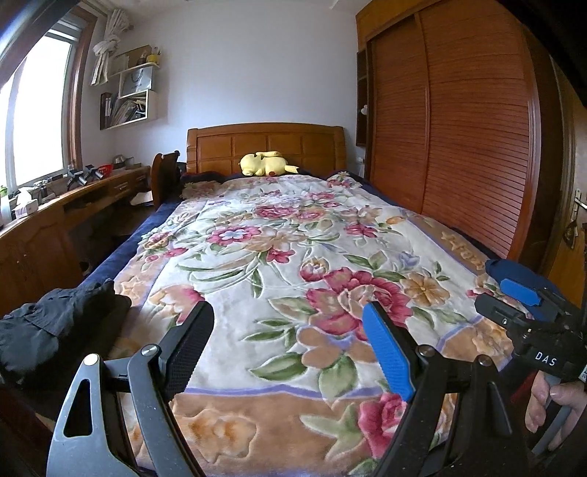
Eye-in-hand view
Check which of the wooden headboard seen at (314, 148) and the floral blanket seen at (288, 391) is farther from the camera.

The wooden headboard.

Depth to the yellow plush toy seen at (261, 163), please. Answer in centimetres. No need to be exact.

169 cm.

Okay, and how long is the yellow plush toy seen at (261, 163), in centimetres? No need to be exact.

36 cm.

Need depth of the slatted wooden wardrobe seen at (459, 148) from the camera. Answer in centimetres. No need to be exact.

75 cm.

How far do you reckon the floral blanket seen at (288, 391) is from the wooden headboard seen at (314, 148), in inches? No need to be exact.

76 in.

